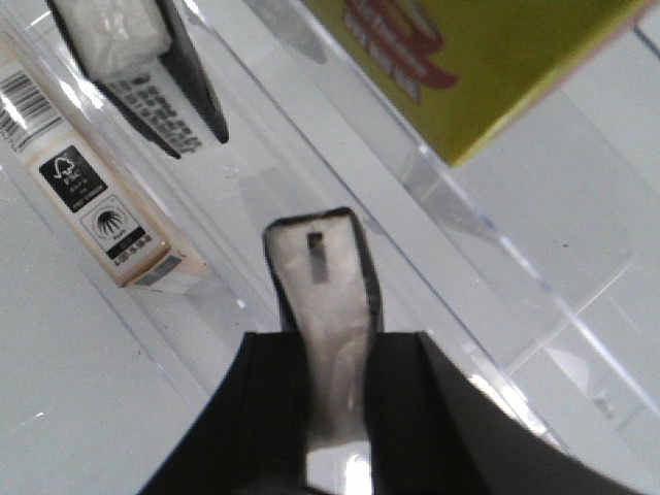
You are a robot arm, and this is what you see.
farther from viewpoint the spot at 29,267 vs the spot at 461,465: The spot at 29,267.
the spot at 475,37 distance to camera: 3.3 in.
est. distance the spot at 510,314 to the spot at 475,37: 8.5 in.
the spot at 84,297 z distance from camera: 10.4 in.
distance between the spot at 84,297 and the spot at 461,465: 9.4 in.
